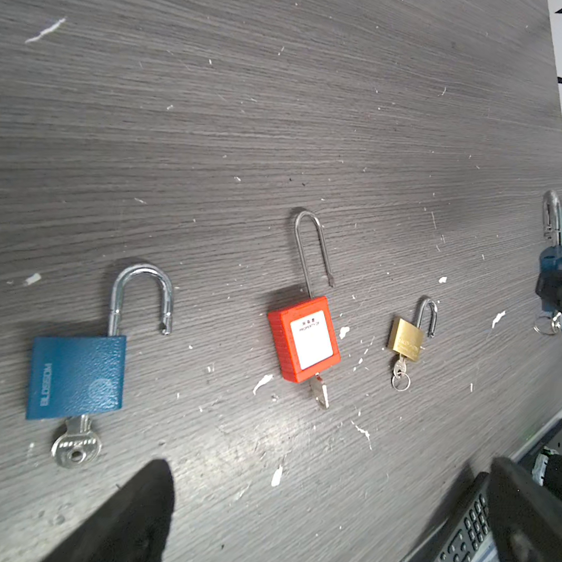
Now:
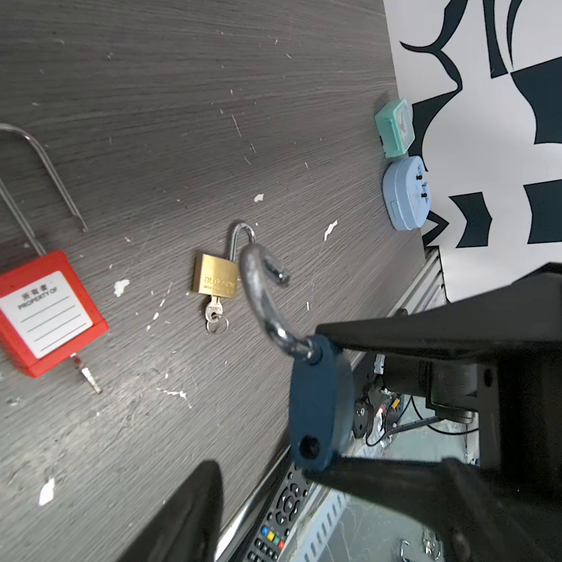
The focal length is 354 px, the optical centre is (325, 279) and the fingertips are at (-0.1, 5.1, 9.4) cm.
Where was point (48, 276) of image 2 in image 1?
[316, 313]
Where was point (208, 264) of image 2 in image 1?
[403, 327]
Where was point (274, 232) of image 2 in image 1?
[451, 311]
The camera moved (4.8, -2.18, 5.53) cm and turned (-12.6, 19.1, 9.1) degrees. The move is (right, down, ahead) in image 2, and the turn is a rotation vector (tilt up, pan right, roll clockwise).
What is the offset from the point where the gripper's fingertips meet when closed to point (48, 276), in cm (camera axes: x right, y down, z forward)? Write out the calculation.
In image 1: (316, 313)
Lens distortion: small
Corrected for the turn = (316, 313) rotated by (12.6, -19.1, -9.1) degrees = (192, 245)
Disparity in x = 192 − 48 = 144 px
Pixels from centre = 192 − 325 = -133 px
Depth = (focal length × move right − pixels from centre × move ahead) / disparity = (354 × 4.8 − (-133) × 5.53) / 144 = (1699.2 − (-735.49)) / 144 = 2434.69 / 144 = 16.9 cm
Right of the camera = (x − centre x) × depth / focal length = (48 − 325) × 16.9 / 354 = -13.2 cm
Down from the camera = (y − centre y) × depth / focal length = (276 − 279) × 16.9 / 354 = -0.1 cm
From the fingertips = (right, down, depth) − fingertips = (-13.2, -0.1, 16.9) − (-0.1, 5.1, 9.4) = (-13.1, -5.2, 7.5) cm
Would closing now pinch that exact spot? no
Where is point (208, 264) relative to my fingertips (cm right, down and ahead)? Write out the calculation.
In image 1: (403, 327)
Lens distortion: small
Corrected for the turn = (403, 327) rotated by (12.6, -19.1, -9.1) degrees = (284, 245)
Disparity in x = 284 − 208 = 76 px
Pixels from centre = 284 − 325 = -41 px
Depth = (focal length × move right − pixels from centre × move ahead) / disparity = (354 × 4.8 − (-41) × 5.53) / 76 = (1699.2 − (-226.73)) / 76 = 1925.93 / 76 = 25.3 cm
Right of the camera = (x − centre x) × depth / focal length = (208 − 325) × 25.3 / 354 = -8.4 cm
Down from the camera = (y − centre y) × depth / focal length = (264 − 279) × 25.3 / 354 = -1.1 cm
From the fingertips = (right, down, depth) − fingertips = (-8.4, -1.1, 25.3) − (-0.1, 5.1, 9.4) = (-8.3, -6.2, 15.9) cm
Would closing now pinch that exact spot? no
